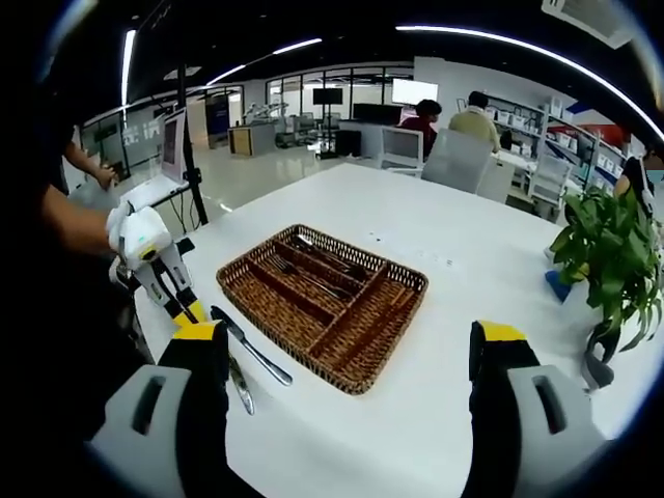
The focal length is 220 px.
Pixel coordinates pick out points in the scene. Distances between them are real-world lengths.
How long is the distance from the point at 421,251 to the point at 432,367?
0.331 meters

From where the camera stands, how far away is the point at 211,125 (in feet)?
15.744

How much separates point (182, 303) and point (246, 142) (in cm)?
508.6

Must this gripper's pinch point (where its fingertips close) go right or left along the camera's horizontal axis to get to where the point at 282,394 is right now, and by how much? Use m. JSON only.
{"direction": "left", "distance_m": 0.100}

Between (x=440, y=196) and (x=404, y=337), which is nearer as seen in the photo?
(x=404, y=337)

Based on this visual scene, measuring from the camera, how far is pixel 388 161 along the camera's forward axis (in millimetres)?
1955

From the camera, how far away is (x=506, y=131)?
3.325 m

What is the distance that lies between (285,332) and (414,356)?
0.732 ft

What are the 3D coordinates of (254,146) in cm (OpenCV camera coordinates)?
(-200.1, -196.5, 442.6)

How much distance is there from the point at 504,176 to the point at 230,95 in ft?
22.449

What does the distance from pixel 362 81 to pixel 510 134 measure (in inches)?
149.95

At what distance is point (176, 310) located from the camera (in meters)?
0.224

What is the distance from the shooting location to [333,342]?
0.331 meters

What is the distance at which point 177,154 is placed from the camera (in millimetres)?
545

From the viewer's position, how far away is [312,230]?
543 millimetres

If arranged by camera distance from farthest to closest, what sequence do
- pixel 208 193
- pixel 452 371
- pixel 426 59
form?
pixel 426 59 > pixel 208 193 > pixel 452 371

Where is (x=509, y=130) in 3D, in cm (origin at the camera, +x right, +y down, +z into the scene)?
(355.3, -220.0, 327.9)

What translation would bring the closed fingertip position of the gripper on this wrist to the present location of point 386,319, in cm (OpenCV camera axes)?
(6.7, 10.0, 24.4)

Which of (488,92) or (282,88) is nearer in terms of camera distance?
(488,92)

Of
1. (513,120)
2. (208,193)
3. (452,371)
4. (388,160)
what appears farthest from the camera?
(513,120)

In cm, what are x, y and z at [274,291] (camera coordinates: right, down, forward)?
(-14.0, 11.8, 42.3)

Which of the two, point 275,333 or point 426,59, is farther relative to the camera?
point 426,59

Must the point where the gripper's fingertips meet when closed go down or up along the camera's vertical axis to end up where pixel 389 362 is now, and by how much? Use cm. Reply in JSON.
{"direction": "down", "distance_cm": 15.2}

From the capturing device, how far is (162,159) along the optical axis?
65.1 cm

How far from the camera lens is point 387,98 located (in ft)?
15.338

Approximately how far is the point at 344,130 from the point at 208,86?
457.7cm

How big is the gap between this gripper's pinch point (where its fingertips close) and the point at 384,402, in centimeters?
22.7
